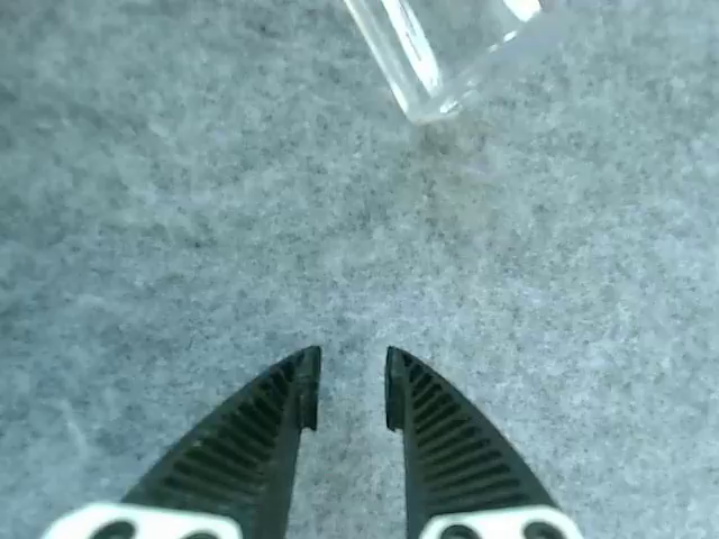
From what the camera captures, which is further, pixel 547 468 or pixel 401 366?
pixel 547 468

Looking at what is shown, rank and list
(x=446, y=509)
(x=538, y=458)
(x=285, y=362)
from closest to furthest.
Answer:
(x=446, y=509), (x=285, y=362), (x=538, y=458)

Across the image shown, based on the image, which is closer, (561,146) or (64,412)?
(64,412)

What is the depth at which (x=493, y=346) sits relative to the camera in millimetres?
137

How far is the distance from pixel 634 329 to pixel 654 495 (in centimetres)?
4.7

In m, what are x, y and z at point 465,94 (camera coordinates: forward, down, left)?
(0.140, -0.048, -0.026)

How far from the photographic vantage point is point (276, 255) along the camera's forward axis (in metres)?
0.128

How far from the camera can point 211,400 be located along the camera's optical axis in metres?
0.124

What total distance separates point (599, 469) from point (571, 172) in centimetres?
8.4

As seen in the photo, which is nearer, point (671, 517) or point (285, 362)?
point (285, 362)

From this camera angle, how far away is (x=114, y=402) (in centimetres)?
11.9

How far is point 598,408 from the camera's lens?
5.62 inches

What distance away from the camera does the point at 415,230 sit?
13.5 centimetres

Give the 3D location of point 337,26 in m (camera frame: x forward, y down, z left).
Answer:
(0.134, -0.064, 0.009)

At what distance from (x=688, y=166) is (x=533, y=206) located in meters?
0.052

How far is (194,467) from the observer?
84mm

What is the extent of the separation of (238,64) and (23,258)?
0.227ft

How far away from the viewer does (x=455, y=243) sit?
0.137 m

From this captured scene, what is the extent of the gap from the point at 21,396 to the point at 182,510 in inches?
2.59

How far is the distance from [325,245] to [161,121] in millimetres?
50

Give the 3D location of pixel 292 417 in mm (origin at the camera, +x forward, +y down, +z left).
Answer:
(100, 29, 16)

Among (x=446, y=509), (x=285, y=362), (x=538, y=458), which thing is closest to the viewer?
(x=446, y=509)

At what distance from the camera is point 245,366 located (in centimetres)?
12.6
